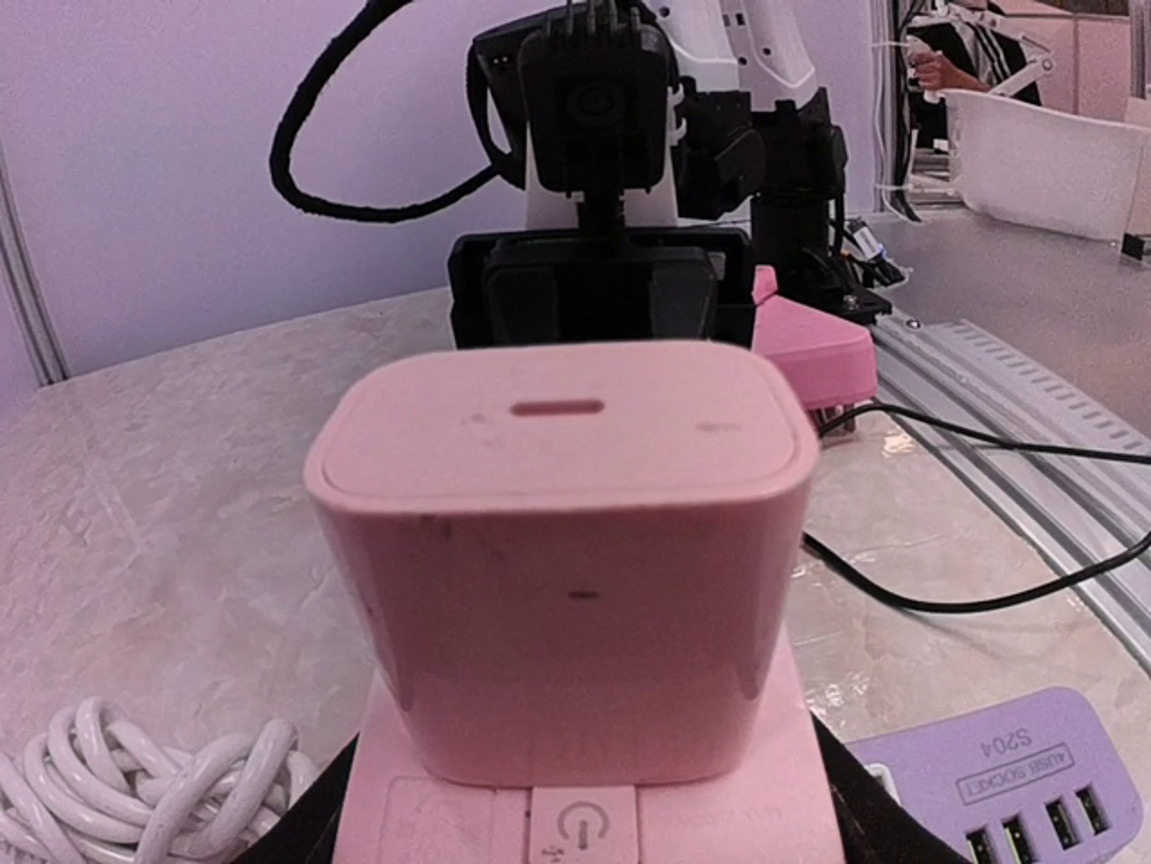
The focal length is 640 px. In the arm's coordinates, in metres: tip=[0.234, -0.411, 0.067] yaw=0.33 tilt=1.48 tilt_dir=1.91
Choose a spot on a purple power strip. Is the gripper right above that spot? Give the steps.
Purple power strip: pixel (1020, 782)
Where the gripper would land: (585, 747)
Error right in the picture: about 0.094 m
Error up in the picture: about -0.008 m
Picture right, in the arm's axes = (cos(yaw), sin(yaw)) = (cos(0.33), sin(0.33)) = (0.946, 0.324)
Picture up, in the arm's axes = (-sin(yaw), cos(yaw)) = (-0.324, 0.946)
Move = error right * picture right + error up * picture up = 0.094 * (0.946, 0.324) + (-0.008) * (-0.324, 0.946) = (0.092, 0.023) m
Target = tip + move = (0.234, -0.411) + (0.092, 0.023) = (0.326, -0.388) m
Distance to move = sqrt(0.092^2 + 0.023^2) = 0.095 m
Lined up (within 0.02 m)? 0.095 >= 0.02, so no
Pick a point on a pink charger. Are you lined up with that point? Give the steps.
Pink charger: pixel (562, 526)
Where the gripper would land: (585, 747)
Error right in the picture: about 0.006 m (measured parallel to the ground, though from here the point appears left of the landing spot)
Error up in the picture: about -0.020 m (measured parallel to the ground, though from here the point appears above the landing spot)
Picture right, in the arm's axes = (cos(yaw), sin(yaw)) = (cos(0.33), sin(0.33)) = (0.946, 0.324)
Picture up, in the arm's axes = (-sin(yaw), cos(yaw)) = (-0.324, 0.946)
Move = error right * picture right + error up * picture up = 0.006 * (0.946, 0.324) + (-0.020) * (-0.324, 0.946) = (0.012, -0.017) m
Target = tip + move = (0.234, -0.411) + (0.012, -0.017) = (0.246, -0.428) m
Distance to move = sqrt(0.012^2 + (-0.017)^2) = 0.021 m
Lined up (within 0.02 m)? 0.021 >= 0.02, so no
